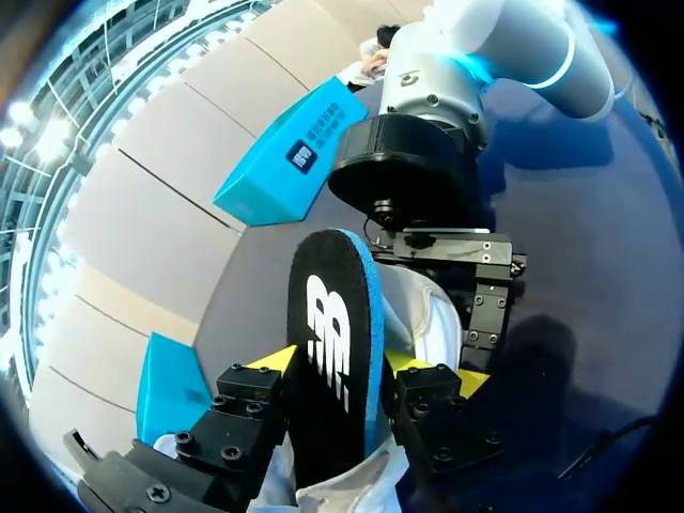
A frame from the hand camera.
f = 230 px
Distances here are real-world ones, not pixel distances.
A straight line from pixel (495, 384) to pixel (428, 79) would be 23 cm long.
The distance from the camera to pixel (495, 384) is 12 cm.
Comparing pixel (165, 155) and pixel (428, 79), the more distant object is pixel (165, 155).
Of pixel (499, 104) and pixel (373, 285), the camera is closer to pixel (373, 285).
